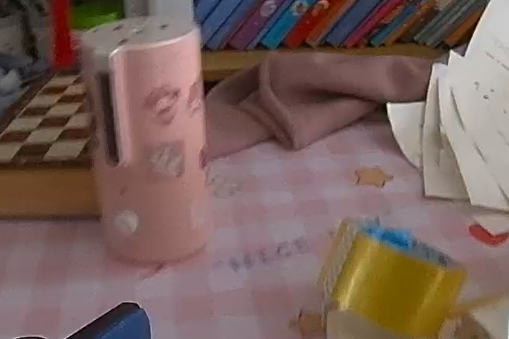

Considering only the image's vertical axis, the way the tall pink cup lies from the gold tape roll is up.
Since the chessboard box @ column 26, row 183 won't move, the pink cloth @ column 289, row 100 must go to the left in the image to meet it.
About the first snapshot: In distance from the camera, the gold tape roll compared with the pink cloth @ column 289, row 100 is closer.
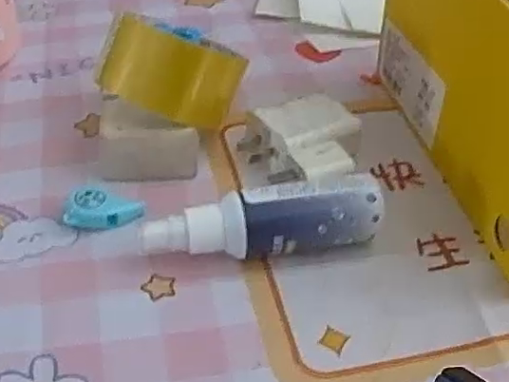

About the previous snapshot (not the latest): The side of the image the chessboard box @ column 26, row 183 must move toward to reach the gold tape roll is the right.
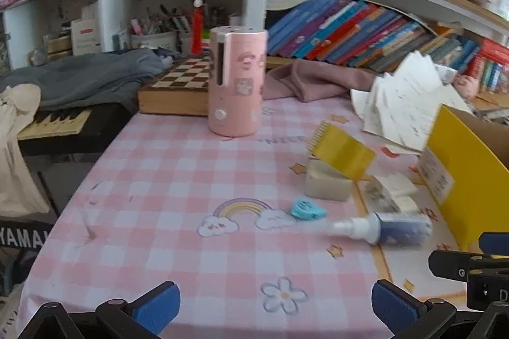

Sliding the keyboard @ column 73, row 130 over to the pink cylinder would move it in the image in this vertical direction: up.
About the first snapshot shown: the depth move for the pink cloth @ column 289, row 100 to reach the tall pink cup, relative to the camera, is closer
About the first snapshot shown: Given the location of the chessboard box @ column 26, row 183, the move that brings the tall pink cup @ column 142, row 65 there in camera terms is 5.3 in left, 3.0 in down and 3.6 in forward.
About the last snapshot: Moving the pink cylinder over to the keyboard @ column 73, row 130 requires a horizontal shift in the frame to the left.
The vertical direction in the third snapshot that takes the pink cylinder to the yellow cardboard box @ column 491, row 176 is down.
